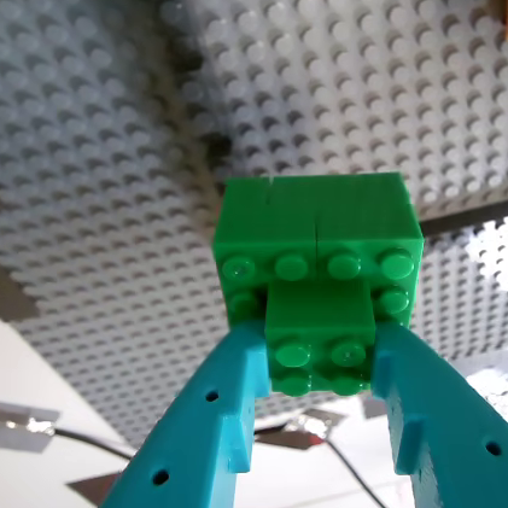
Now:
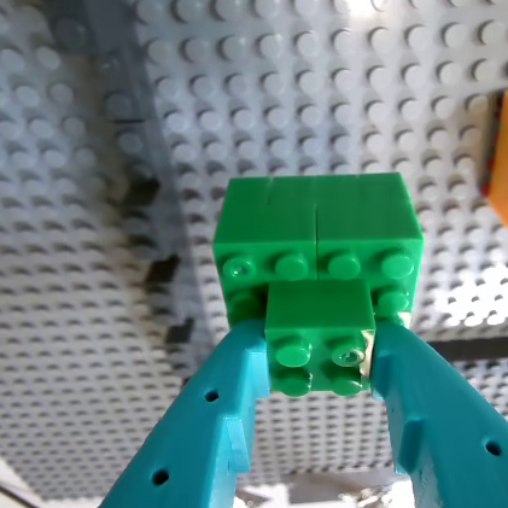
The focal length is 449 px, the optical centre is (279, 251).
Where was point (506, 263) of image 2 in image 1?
out of view
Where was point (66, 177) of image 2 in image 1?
[118, 79]
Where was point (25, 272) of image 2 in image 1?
[93, 191]
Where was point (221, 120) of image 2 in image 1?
out of view
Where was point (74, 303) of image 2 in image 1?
[139, 219]
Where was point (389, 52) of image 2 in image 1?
out of view
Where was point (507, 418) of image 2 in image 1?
out of view
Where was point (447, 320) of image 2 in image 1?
[489, 177]
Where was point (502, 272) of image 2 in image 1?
out of view
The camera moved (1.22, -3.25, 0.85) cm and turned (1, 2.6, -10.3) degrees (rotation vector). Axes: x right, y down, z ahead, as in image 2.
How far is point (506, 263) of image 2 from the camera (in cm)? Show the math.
Same point in image 1: out of view, so can't triangulate
Depth ≈ 13.6 cm
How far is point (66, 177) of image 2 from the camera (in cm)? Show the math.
Same point in image 1: (118, 79)
Lens distortion: small
Corrected for the turn = (118, 79) rotated by (-1, -2.6, 10.3) degrees = (129, 57)
Shift in y = 57 - 177 = -120 px
Pixels from centre = 57 - 251 = -194 px
Depth = (focal length * move down - pixels from centre * move ahead) / shift = (449 * (-3.25) - (-194) * 0.85) / (-120) = (-1459.25 - (-164.9)) / (-120) = -1294.35 / (-120) = 10.8 cm
